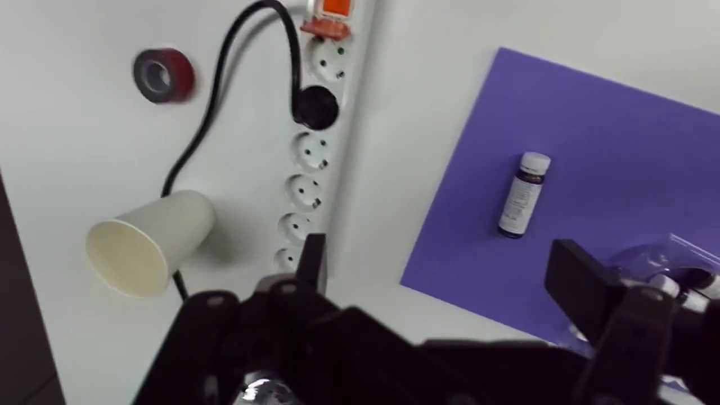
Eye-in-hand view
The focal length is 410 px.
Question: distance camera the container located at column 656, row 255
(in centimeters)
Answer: Maybe 38.0 cm.

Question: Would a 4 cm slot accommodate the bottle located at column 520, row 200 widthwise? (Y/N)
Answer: Y

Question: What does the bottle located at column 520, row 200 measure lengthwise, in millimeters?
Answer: 79 mm.

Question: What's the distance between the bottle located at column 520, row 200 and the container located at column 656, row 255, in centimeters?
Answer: My estimate is 14.1 cm.

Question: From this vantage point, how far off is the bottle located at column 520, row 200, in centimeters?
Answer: Looks like 36.3 cm.

